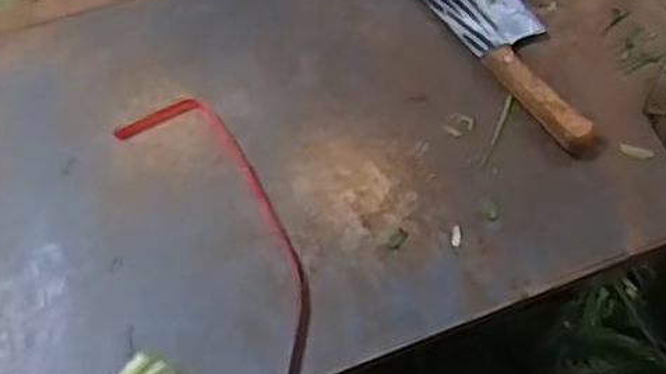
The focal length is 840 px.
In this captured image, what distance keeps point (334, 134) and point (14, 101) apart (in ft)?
0.81

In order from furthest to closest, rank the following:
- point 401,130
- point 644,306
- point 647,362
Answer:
point 644,306 > point 647,362 > point 401,130

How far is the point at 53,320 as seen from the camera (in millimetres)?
635

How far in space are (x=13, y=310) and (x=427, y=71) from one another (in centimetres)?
35.4

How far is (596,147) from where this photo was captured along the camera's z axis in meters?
0.65

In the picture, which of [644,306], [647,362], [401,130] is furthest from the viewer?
[644,306]

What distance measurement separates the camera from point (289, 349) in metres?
0.60

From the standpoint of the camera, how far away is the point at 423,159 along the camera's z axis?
2.145 feet

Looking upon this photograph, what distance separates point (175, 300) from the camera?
64.2cm

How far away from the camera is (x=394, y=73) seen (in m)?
0.69

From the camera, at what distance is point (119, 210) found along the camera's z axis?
2.193ft

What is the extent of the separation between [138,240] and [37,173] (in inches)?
3.64

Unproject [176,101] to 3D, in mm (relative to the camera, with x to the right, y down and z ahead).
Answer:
(-122, -69, 678)

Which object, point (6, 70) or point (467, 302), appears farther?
point (6, 70)

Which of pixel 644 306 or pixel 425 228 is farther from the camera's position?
pixel 644 306

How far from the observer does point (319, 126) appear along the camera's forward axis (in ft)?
2.24

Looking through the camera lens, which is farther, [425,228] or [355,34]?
[355,34]

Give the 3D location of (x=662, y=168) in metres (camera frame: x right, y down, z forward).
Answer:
(0.262, -0.014, 0.641)

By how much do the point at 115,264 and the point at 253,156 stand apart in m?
0.13

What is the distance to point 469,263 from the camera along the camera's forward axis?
2.049 feet

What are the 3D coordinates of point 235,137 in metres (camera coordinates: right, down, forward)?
(-0.075, -0.040, 0.673)

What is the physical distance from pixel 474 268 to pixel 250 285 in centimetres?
16.6

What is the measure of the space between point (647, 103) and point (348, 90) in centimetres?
51.4
